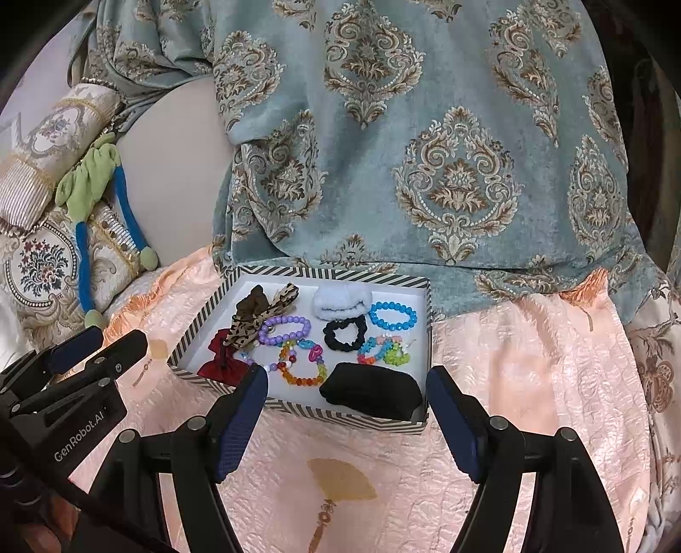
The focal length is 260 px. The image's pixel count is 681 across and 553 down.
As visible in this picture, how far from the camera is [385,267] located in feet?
1.389

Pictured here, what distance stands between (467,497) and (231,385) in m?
0.286

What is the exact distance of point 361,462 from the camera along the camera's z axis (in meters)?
0.223

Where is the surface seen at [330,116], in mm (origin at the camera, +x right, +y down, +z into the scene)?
(-20, -291, 337)

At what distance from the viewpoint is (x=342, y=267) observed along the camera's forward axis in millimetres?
431

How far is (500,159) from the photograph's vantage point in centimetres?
31.9

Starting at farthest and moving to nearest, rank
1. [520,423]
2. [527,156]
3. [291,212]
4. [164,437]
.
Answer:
[291,212], [527,156], [520,423], [164,437]

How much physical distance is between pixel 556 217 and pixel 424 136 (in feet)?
0.838

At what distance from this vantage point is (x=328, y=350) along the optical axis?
333 millimetres

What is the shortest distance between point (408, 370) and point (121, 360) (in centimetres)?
28.4

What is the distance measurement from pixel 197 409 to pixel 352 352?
216 mm

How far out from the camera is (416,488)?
7.62 inches

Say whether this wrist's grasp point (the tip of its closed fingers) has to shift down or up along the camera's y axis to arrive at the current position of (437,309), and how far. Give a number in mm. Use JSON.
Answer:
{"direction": "up", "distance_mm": 26}

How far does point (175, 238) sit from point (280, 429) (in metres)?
0.633

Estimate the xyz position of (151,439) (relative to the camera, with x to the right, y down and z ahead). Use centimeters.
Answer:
(-6.7, 4.8, 6.4)

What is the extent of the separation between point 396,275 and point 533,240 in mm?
250

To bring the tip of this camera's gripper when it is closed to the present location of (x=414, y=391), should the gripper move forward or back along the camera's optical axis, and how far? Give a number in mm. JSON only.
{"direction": "forward", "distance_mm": 115}

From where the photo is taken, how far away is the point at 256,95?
35.1 cm

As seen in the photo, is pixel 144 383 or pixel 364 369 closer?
pixel 364 369

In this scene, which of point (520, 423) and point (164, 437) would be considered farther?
point (520, 423)

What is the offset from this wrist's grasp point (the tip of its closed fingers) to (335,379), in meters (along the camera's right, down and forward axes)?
(-0.010, 0.048, 0.149)

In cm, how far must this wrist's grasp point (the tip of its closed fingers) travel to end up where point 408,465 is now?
16.2

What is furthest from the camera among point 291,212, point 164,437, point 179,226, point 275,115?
point 179,226

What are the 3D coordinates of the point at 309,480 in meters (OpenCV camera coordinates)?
(-0.032, 0.173, 0.210)

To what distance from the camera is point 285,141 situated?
15.48 inches

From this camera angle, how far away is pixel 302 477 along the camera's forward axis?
0.213 m
